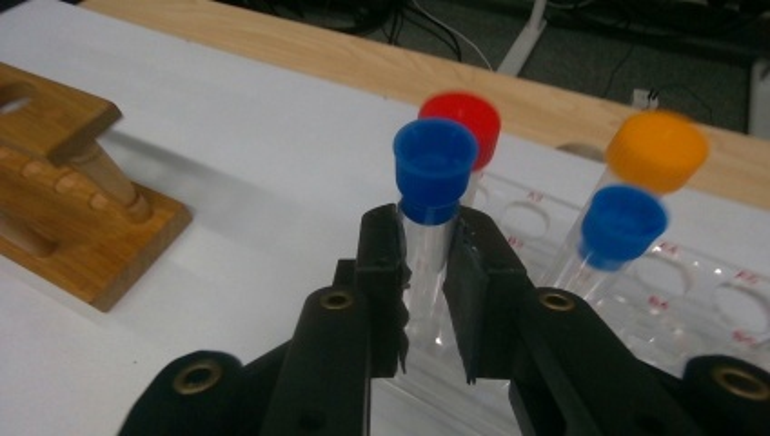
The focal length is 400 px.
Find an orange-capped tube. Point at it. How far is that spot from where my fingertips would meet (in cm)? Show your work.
Where the fingertips would meet: at (415, 240), depth ≈ 11.2 cm
Orange-capped tube: at (656, 149), depth ≈ 9.7 cm
Ahead = object depth - fingertip depth = 9.7 - 11.2 = -1.5 cm
Right of the fingertips ≈ 5.9 cm
Down from the fingertips ≈ -2.3 cm
Straight-line distance = √(ahead² + right² + down²) = √((-1.5)² + 5.9² + (-2.3)²) = 6.5 cm
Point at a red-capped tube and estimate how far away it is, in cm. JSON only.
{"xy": [473, 118], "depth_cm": 9.6}
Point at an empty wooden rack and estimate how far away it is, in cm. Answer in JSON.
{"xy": [64, 191], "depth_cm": 23.4}
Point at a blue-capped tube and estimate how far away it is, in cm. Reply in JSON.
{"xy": [433, 173], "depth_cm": 6.9}
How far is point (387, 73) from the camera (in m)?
0.354
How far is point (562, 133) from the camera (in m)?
0.304
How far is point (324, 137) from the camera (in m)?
0.278
